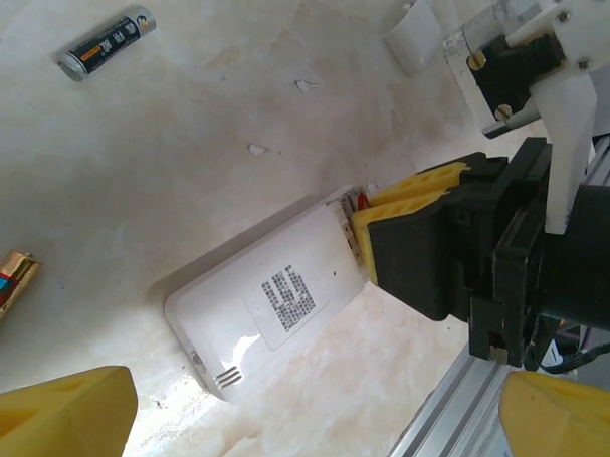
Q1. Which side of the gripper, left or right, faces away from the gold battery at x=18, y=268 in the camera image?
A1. right

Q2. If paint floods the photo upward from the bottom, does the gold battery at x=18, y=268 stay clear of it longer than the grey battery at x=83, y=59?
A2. no

